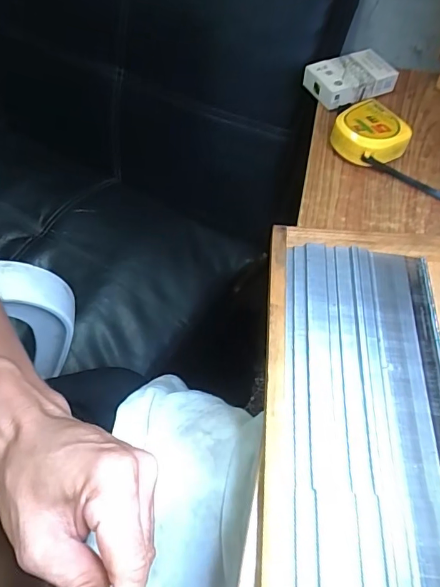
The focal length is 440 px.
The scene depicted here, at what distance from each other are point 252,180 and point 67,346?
19.27 inches

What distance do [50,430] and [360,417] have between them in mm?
197

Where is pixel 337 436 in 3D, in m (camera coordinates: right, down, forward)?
(0.077, 0.093, 0.288)

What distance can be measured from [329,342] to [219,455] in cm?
17.5

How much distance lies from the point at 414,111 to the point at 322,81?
4.23 inches

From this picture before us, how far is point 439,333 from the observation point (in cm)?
34.1

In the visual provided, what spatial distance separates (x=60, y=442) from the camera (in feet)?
0.803

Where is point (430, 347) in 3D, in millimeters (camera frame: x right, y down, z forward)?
(160, 40, 333)

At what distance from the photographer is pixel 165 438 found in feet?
1.457

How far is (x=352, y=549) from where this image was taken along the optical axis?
0.256 meters

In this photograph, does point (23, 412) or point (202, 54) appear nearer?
point (23, 412)

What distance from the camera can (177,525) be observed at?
1.325 ft

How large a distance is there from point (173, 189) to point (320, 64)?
1.612ft

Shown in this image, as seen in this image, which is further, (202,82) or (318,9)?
(202,82)

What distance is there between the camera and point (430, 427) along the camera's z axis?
299 millimetres

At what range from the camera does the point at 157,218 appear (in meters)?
0.895

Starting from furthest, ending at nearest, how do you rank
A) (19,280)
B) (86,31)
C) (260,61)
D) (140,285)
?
1. (86,31)
2. (140,285)
3. (260,61)
4. (19,280)

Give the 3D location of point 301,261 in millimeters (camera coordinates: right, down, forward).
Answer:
(68, -27, 368)

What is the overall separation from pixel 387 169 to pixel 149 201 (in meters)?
0.586

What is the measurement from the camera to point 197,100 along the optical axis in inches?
30.41

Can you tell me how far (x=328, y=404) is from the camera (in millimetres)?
299

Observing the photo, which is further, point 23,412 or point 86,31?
point 86,31

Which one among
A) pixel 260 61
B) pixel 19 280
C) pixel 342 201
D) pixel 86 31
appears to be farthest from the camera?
pixel 86 31
